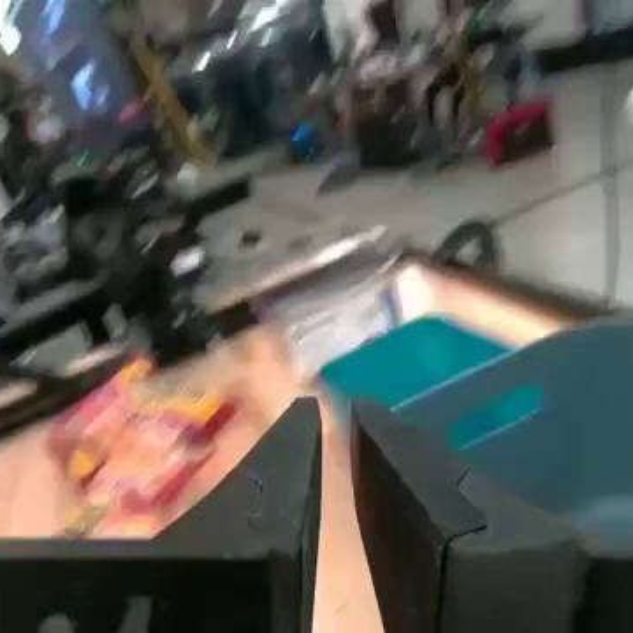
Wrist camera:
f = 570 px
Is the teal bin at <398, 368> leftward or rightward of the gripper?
The answer is right.
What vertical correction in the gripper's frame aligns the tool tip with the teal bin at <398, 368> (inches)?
You'd move 6.4 inches down.
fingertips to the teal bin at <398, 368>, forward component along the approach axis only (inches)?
Estimated 14.3 inches.
